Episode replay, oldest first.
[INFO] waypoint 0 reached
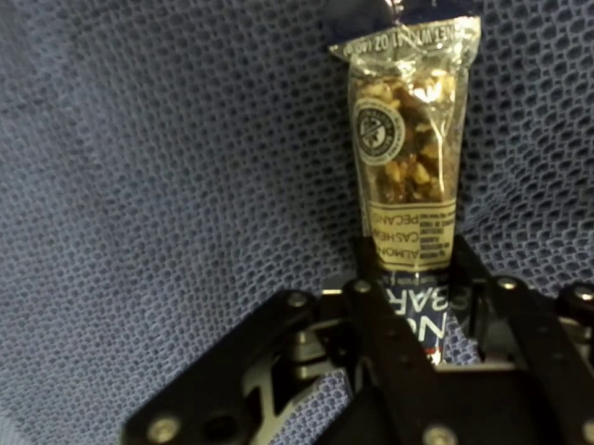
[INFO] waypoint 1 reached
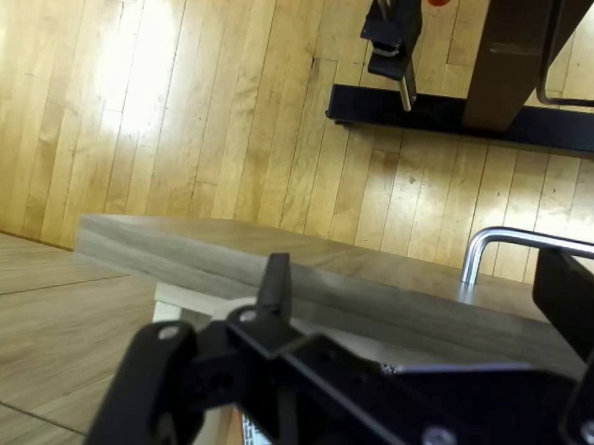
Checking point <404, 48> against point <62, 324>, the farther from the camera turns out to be point <62, 324>.
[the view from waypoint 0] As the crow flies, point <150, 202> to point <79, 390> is 117mm.
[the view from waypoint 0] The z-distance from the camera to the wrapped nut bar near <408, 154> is 133mm.
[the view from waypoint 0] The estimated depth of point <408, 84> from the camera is 126mm.
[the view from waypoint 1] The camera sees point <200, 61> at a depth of 1088mm.
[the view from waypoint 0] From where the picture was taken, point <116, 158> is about 178mm away.
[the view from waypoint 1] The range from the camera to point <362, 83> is 973mm.
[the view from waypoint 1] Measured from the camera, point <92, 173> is 1172mm away.
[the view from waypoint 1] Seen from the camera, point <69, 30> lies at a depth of 1198mm.
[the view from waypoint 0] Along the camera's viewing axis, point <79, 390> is 234mm out.
